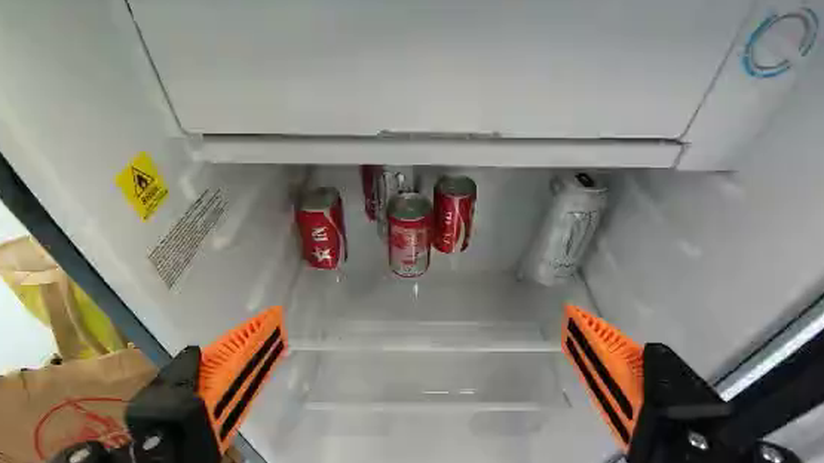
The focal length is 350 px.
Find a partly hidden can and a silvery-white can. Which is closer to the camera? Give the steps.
Partly hidden can: at (373, 190), depth ≈ 48.6 cm
Silvery-white can: at (569, 227), depth ≈ 40.4 cm
Depths: 40.4 < 48.6
Closer to the camera: silvery-white can
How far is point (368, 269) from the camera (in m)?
0.666
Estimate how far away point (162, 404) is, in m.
0.109
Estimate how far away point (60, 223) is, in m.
0.175
